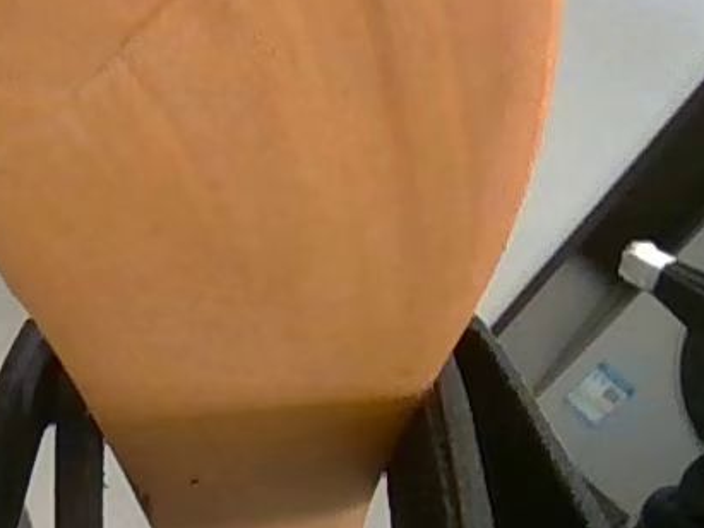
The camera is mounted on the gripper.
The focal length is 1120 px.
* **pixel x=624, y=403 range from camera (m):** 1.70
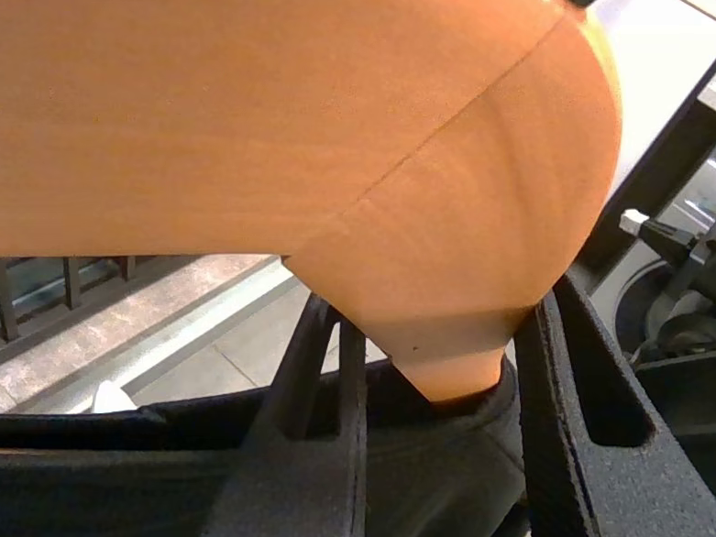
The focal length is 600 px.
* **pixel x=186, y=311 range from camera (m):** 1.40
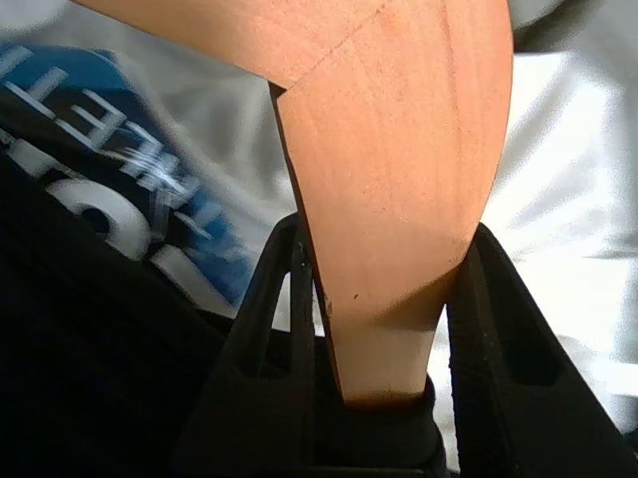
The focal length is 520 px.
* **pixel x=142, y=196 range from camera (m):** 0.20
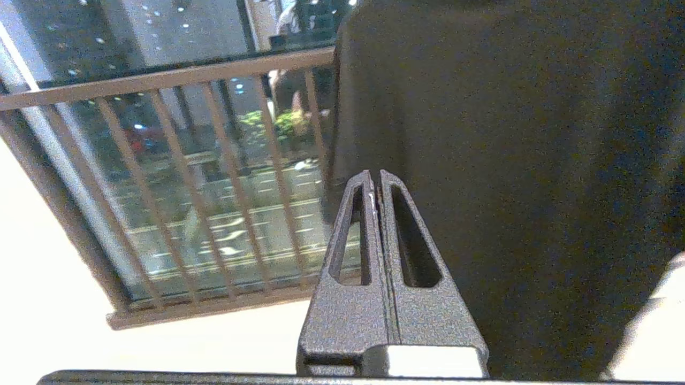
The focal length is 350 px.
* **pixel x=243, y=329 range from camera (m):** 1.19
